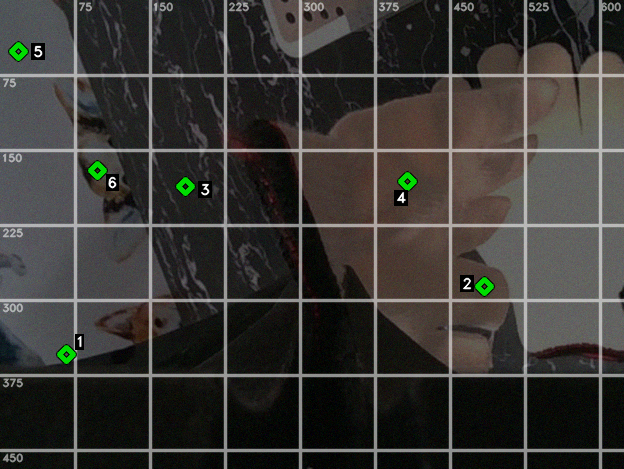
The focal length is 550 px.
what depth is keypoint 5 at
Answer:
0.81 m
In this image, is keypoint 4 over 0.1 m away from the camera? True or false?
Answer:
true
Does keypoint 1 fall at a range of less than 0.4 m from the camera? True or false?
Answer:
false
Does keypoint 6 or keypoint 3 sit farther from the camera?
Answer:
keypoint 6
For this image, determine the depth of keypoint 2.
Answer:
0.20 m
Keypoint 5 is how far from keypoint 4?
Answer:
0.82 m
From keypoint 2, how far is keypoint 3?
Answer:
0.55 m
